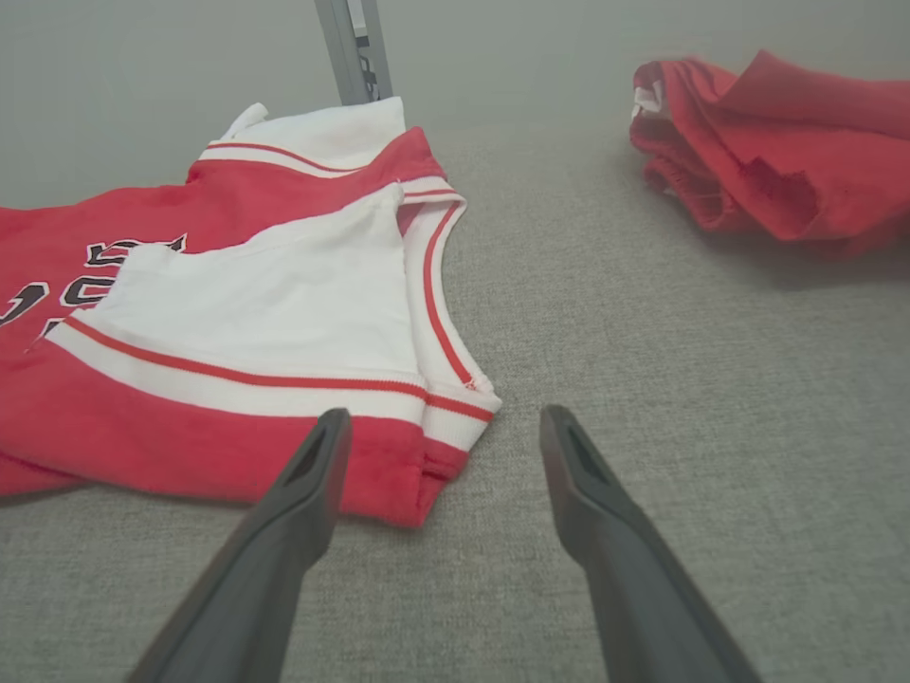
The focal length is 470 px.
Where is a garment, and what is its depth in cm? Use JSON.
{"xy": [828, 159], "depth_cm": 15.8}
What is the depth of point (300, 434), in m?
0.133
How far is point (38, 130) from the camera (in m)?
0.622
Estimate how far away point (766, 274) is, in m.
0.183
